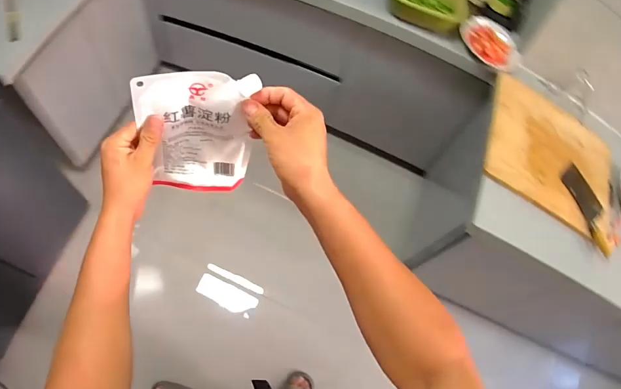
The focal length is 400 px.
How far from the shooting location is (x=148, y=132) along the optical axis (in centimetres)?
43.9

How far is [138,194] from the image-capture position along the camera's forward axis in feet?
1.441

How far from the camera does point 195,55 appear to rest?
1680mm

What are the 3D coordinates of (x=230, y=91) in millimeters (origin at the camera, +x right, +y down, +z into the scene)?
(-86, -114, 429)

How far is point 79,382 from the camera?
12.47 inches

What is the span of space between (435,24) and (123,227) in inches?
38.99

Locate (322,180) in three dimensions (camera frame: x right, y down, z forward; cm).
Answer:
(1.2, -1.5, 41.9)

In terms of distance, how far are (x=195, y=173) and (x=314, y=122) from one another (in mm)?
189

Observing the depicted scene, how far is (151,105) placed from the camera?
1.395ft

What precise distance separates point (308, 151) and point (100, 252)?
253 millimetres

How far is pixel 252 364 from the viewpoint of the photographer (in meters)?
1.504

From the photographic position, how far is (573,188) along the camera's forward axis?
95.6cm

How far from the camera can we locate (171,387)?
1.265 meters

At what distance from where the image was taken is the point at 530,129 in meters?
0.951

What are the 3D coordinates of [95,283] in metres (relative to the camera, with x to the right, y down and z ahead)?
(-0.225, 0.097, 0.378)

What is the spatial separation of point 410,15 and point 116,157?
940 millimetres

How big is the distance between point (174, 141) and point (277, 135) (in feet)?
0.480
